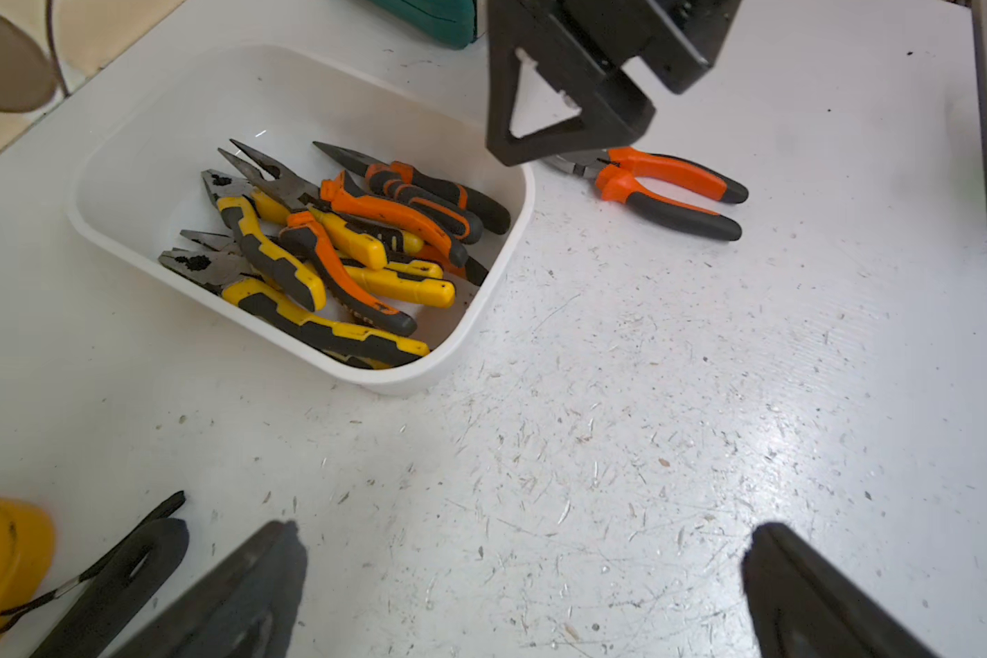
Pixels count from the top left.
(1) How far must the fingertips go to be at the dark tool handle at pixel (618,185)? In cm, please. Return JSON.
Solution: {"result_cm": 27.2}
